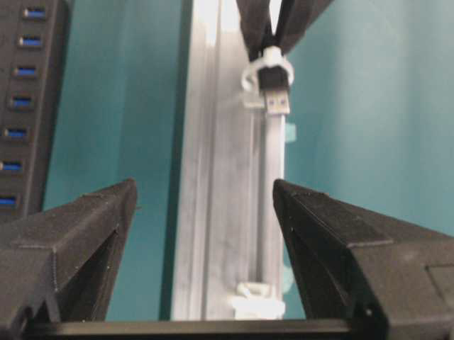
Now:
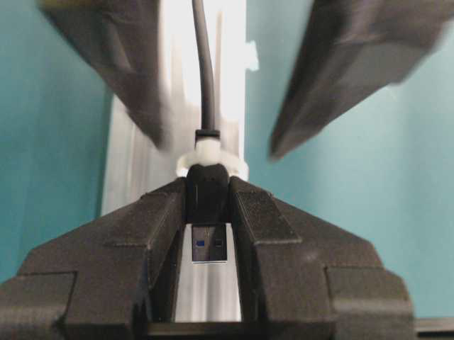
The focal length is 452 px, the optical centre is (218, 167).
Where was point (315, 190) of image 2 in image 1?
[338, 107]
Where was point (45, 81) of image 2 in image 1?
[137, 26]
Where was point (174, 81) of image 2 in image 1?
[235, 24]
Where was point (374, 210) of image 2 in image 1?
[382, 123]
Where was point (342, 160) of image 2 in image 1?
[359, 87]
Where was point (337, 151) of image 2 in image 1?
[355, 80]
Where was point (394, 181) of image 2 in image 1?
[398, 103]
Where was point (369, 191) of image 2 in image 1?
[379, 109]
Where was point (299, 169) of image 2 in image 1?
[326, 93]
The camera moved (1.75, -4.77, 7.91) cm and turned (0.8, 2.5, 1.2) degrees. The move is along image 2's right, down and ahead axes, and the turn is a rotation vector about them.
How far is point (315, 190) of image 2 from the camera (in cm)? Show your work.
In image 1: (338, 107)
Lens distortion: small
With the camera's turn undone = (338, 107) rotated by (-0.8, -2.5, -1.2) degrees = (316, 112)
Shift in y = 112 − 190 = -78 px
Pixels from centre = 112 − 167 = -55 px
Depth = (focal length × move down − pixels from centre × move ahead) ÷ shift = (452 × (-4.77) − (-55) × 7.91) ÷ (-78) = (-2156.04 − (-435.05)) ÷ (-78) = -1720.99 ÷ (-78) = 22.1 cm
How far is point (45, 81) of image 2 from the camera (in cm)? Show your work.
In image 1: (137, 26)
Lens distortion: small
With the camera's turn undone = (137, 26) rotated by (-0.8, -2.5, -1.2) degrees = (114, 34)
Shift in x = 114 − 45 = 69 px
Pixels from centre = 114 − 218 = -104 px
Depth = (focal length × move right − pixels from centre × move ahead) ÷ shift = (452 × 1.75 − (-104) × 7.91) ÷ 69 = (791 − (-822.64)) ÷ 69 = 1613.64 ÷ 69 = 23.4 cm
